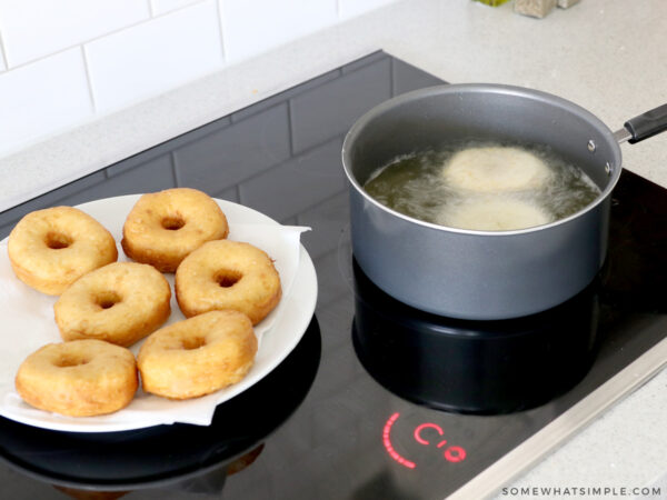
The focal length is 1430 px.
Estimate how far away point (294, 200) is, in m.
1.202
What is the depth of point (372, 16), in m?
1.490
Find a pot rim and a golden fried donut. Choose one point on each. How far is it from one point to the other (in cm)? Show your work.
Pot rim: pixel (479, 90), depth ≈ 114.1 cm
Golden fried donut: pixel (78, 378), depth ≈ 93.4 cm
Difference in the image plane ≈ 35.2 cm
Depth difference = 114.1 − 93.4 = 20.7 cm
Distance = √(difference in the image plane² + depth difference²) = √(35.2² + 20.7²) = 40.8 cm
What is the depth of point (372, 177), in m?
1.144
